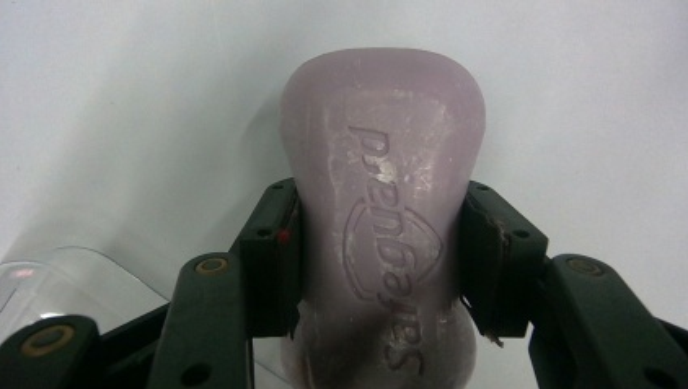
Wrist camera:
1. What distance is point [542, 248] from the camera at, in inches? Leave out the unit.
2.7
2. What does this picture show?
A dark gripper is holding a pale purple bar of soap above a white surface.
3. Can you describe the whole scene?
A pale purple, waisted bar of soap with lettering on it is held between two dark gripper jaws. The background is a plain white surface, and part of a clear, see-through object is visible at the lower left.
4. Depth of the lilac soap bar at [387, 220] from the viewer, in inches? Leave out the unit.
2.8
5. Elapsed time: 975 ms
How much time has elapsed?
975 ms
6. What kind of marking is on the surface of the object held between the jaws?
It has raised or engraved lettering running along its length, with a curved outline around part of it.
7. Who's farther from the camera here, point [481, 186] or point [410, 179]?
point [481, 186]
